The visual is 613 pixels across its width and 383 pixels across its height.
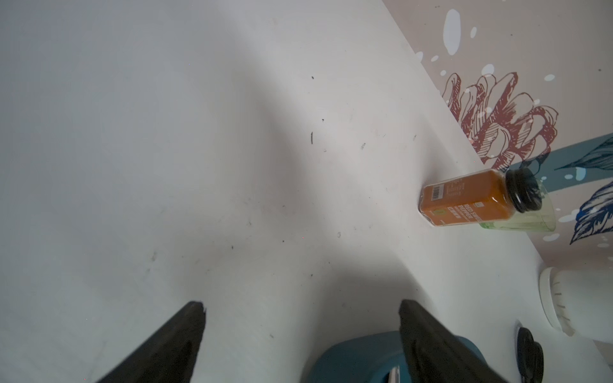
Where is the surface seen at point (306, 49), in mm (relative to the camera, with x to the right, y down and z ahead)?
(5, -154, 256)

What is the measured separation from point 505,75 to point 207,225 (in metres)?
0.528

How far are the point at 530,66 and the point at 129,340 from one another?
0.602 meters

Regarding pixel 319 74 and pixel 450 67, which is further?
pixel 450 67

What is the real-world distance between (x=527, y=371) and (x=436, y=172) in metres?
0.311

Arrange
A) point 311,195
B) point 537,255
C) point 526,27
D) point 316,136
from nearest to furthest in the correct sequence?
point 311,195
point 316,136
point 526,27
point 537,255

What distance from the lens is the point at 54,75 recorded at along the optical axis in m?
0.136

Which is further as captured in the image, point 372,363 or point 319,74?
point 319,74

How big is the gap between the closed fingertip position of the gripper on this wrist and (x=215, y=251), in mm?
90

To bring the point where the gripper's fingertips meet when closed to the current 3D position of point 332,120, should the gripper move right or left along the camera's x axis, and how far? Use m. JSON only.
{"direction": "right", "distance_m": 0.034}

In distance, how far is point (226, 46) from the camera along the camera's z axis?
0.665 feet

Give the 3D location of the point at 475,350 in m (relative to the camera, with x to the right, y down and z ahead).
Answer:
(0.141, 0.125, 0.175)

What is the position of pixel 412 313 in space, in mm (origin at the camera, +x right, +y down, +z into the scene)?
(44, 47, 86)

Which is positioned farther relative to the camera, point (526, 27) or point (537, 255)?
point (537, 255)

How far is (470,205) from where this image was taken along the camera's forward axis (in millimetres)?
242

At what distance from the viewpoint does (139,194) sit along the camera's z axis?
144 mm

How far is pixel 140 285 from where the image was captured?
0.134 metres

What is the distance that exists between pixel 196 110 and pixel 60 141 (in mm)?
82

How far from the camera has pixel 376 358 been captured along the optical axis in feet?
0.455

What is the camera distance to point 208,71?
0.188 meters

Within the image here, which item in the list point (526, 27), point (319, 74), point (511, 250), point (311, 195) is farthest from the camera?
point (511, 250)

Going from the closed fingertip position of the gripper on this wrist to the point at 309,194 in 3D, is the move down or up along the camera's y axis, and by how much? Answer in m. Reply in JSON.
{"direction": "up", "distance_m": 0.044}

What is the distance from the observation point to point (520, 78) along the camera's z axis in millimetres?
373

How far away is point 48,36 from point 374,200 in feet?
0.969

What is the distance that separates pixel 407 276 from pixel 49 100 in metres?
0.338

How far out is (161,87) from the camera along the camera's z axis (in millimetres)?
166

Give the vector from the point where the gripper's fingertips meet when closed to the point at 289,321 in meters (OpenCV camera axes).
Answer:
(-0.011, 0.051, 0.078)
